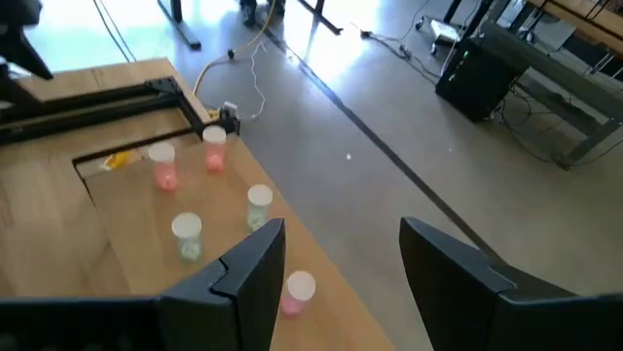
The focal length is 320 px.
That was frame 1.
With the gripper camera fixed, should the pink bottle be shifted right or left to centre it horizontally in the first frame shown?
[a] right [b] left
[a] right
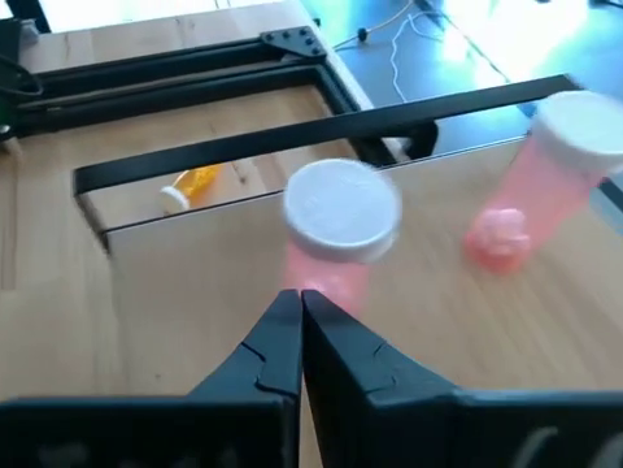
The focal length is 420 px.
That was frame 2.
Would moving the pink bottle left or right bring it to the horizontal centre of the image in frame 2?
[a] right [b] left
[b] left
